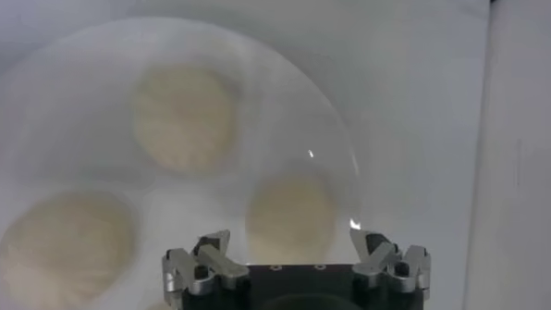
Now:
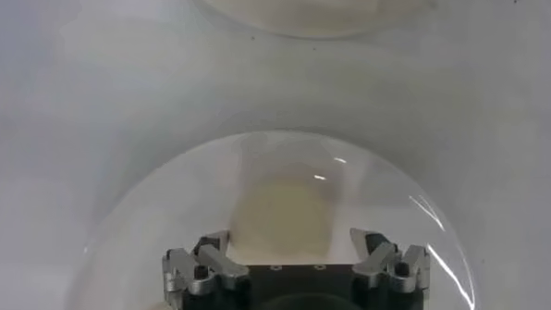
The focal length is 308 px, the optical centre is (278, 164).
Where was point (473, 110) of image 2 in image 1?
[354, 21]
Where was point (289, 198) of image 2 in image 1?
[193, 85]
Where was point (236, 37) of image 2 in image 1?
out of view
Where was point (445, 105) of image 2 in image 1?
[331, 14]
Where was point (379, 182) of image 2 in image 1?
[275, 72]
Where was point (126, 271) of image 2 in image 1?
[16, 157]
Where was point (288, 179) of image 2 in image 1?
[191, 67]
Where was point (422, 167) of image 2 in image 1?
[313, 66]
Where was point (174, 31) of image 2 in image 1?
out of view
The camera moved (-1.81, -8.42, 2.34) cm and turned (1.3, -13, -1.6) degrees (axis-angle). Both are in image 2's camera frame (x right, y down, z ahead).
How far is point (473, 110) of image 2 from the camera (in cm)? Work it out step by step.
In image 1: (354, 21)
Lens distortion: small
Without the rotation = (354, 21) rotated by (-1.3, 13, 1.6) degrees = (437, 20)
Shift in y = 20 - 110 = -90 px
Pixels from centre = 20 - 164 = -144 px
Depth = (focal length × move down - pixels from centre × move ahead) / shift = (308 × (-8.42) - (-144) × 2.34) / (-90) = (-2593.36 - (-336.96)) / (-90) = -2256.4 / (-90) = 25.1 cm
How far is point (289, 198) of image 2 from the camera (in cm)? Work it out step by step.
In image 1: (193, 85)
Lens distortion: small
Without the rotation = (193, 85) rotated by (-1.3, 13, 1.6) degrees = (267, 94)
Shift in y = 94 - 198 = -104 px
Pixels from centre = 94 - 164 = -70 px
Depth = (focal length × move down - pixels from centre × move ahead) / shift = (308 × (-8.42) - (-70) × 2.34) / (-104) = (-2593.36 - (-163.8)) / (-104) = -2429.56 / (-104) = 23.4 cm
